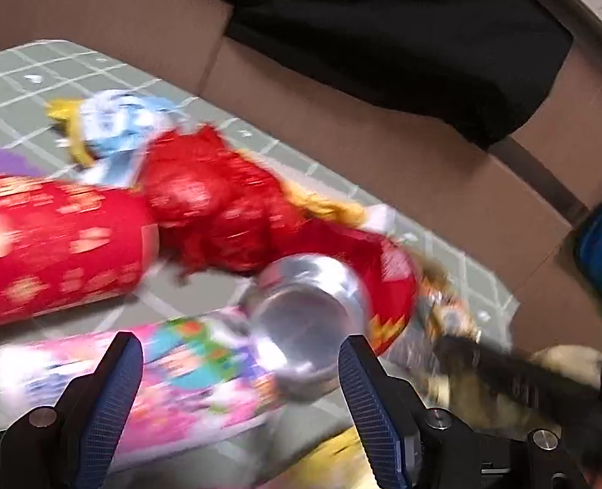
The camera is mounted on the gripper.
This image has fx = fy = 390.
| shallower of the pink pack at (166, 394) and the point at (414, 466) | the point at (414, 466) |
